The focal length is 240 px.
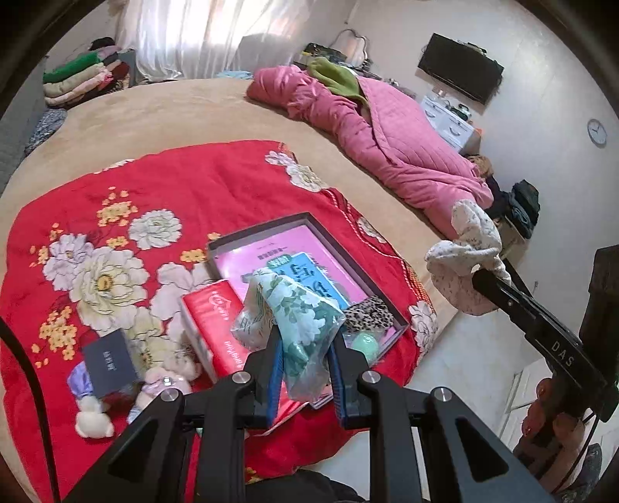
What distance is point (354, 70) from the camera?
2.045m

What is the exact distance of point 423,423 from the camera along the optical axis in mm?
63

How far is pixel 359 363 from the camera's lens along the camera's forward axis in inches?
3.49

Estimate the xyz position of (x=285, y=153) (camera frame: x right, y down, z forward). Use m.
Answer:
(-0.066, -0.357, 0.665)

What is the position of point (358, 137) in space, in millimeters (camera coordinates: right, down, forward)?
(189, -487, 759)

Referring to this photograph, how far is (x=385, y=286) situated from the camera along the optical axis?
1.491 ft

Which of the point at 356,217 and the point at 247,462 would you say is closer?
the point at 247,462

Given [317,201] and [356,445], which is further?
[356,445]

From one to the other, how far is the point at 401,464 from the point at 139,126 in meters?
1.037

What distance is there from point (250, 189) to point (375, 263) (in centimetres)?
32.4

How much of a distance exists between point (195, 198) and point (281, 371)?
475mm

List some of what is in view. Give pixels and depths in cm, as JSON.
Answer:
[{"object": "teal flowered cloth", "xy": [298, 309], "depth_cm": 11.3}, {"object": "red flowered blanket", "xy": [162, 185], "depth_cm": 44.9}, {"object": "wide tan bed", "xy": [185, 112], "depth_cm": 72.7}, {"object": "red packet", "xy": [217, 321], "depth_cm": 24.7}, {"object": "dark-rimmed box", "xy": [309, 221], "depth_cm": 49.3}]

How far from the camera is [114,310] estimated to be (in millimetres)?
276

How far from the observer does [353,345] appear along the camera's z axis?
0.335 meters

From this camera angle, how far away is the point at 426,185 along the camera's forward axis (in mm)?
646

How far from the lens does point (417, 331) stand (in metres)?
0.421

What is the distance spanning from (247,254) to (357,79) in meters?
1.092

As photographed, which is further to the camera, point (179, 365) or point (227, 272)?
point (227, 272)
